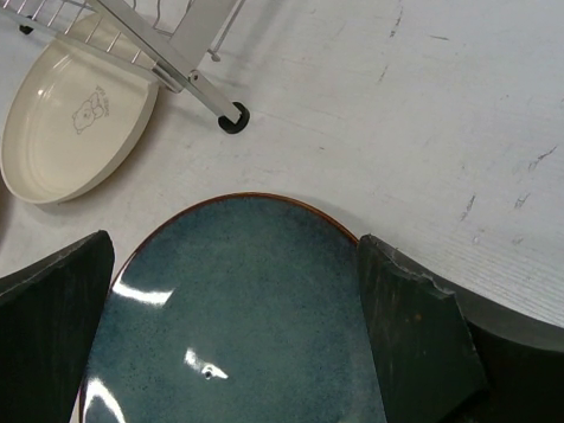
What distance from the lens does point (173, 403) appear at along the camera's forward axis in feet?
0.923

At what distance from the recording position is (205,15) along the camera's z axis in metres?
0.291

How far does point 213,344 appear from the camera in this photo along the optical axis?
283mm

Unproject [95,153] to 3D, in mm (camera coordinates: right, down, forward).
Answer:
(-167, -52, 402)

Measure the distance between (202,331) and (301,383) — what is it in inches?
2.88

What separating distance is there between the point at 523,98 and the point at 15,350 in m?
0.262

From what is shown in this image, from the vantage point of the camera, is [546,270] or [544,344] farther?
[546,270]

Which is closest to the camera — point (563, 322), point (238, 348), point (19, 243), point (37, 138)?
point (563, 322)

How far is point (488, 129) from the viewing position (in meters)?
0.258

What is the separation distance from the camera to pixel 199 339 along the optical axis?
0.945 ft

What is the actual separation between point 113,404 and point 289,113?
0.734 ft

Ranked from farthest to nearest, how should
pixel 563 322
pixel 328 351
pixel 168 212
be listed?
pixel 168 212 → pixel 328 351 → pixel 563 322

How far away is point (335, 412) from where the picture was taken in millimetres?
238

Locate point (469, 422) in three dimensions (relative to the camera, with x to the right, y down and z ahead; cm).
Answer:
(3.0, 3.4, 7.7)

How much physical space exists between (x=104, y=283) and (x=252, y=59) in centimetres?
25.8

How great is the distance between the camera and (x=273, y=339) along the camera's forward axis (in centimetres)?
26.7

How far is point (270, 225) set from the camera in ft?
0.911

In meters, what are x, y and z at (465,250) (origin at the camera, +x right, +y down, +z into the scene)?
(0.094, 0.020, 0.244)

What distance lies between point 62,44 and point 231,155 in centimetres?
26.2

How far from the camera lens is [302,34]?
34.0 centimetres

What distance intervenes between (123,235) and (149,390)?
12.4 cm

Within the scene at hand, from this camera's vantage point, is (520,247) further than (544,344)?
Yes

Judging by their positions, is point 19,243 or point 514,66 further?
point 19,243
